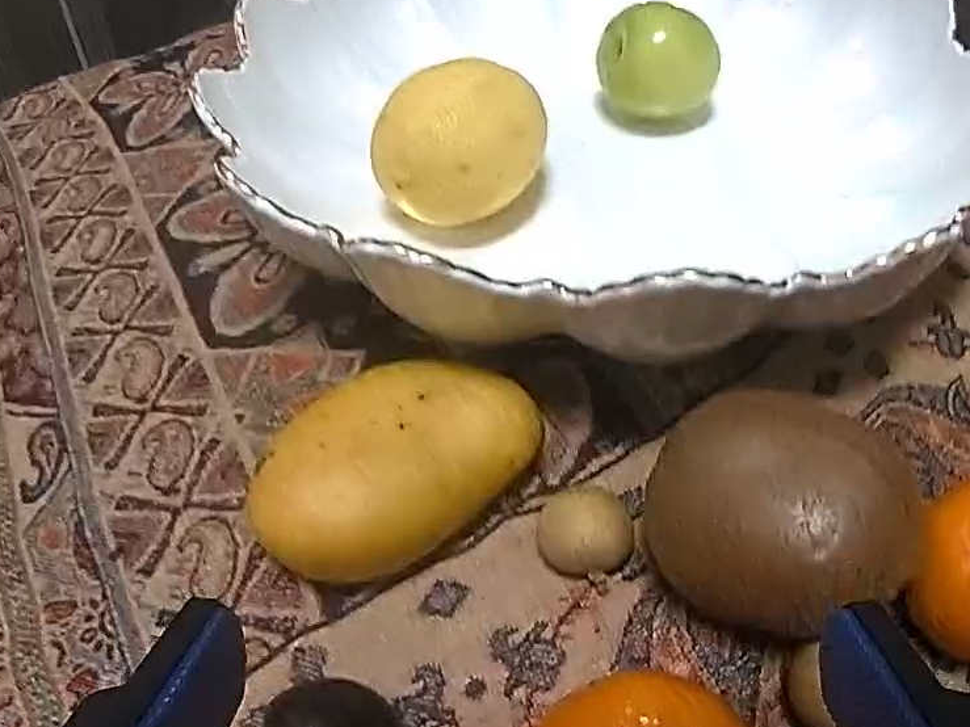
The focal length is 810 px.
**How far are the green apple located at (655, 63) and the yellow lemon located at (458, 142) from each other? Use a full sentence.**
The segment joining the green apple located at (655, 63) and the yellow lemon located at (458, 142) has a length of 3.6 inches.

**If I'm looking through this camera, how far away is the white scalloped bowl located at (935, 181)? Use a full sentence.**
The white scalloped bowl located at (935, 181) lies at roughly 9.4 inches from the camera.

**Does the mango located at (393, 473) measure less than 1 inch from side to side?**
Nope.

**Would you say the green apple located at (655, 63) or the mango located at (393, 473) is farther from the camera? Use a full sentence.**
Of the green apple located at (655, 63) and the mango located at (393, 473), the camera is farther from the green apple.

**So which is further, the patterned cloth located at (16, 339) or the kiwi located at (784, 532)? Use a full sentence.**
Between the patterned cloth located at (16, 339) and the kiwi located at (784, 532), the object deeper in the scene is the patterned cloth.

